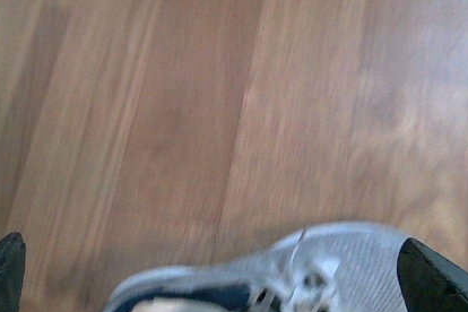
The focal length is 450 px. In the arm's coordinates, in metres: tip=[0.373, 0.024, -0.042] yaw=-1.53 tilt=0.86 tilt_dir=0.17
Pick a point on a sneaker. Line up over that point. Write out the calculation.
Sneaker: at (317, 296)
Going straight down, the gripper lands at: (230, 287)
Gap right in the image ≈ 0.067 m
Gap up in the image ≈ -0.007 m
Image right, in the arm's axes = (cos(yaw), sin(yaw)) = (cos(-1.53), sin(-1.53)) = (0.041, -0.999)
Image up, in the arm's axes = (-sin(yaw), cos(yaw)) = (0.999, 0.041)
Move = gap right × image right + gap up × image up = 0.067 × (0.041, -0.999) + (-0.007) × (0.999, 0.041) = (-0.004, -0.067) m
New position = tip + move = (0.373, 0.024) + (-0.004, -0.067) = (0.369, -0.043) m
Length of the move = √((-0.004)² + (-0.067)²) = 0.067 m
Already lined up (within 0.02 m)? 0.067 ≥ 0.02, so no
